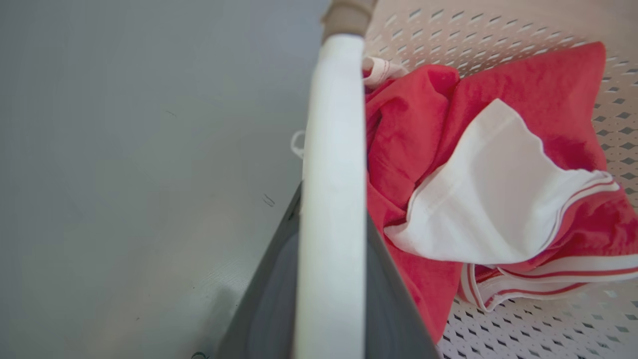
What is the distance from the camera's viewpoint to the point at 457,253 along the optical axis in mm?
142

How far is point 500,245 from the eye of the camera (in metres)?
0.141

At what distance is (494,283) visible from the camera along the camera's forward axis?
17.4cm
